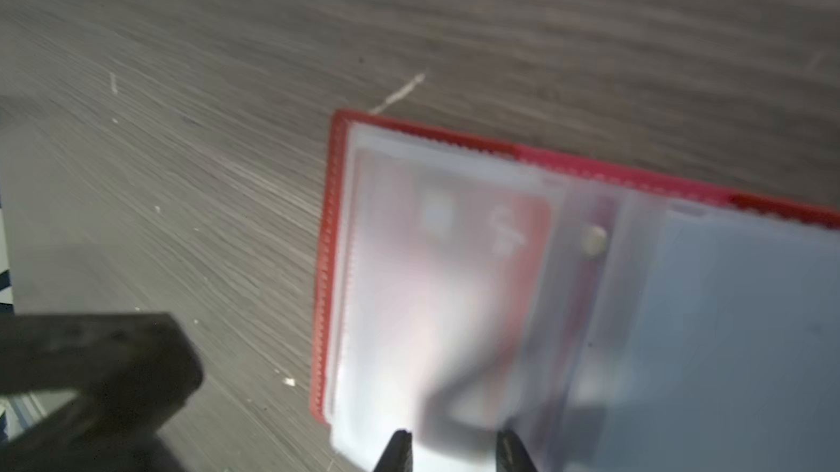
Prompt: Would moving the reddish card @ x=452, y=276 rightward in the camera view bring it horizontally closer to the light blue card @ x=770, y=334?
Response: Yes

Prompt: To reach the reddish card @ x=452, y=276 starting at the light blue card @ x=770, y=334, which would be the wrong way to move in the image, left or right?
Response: Right

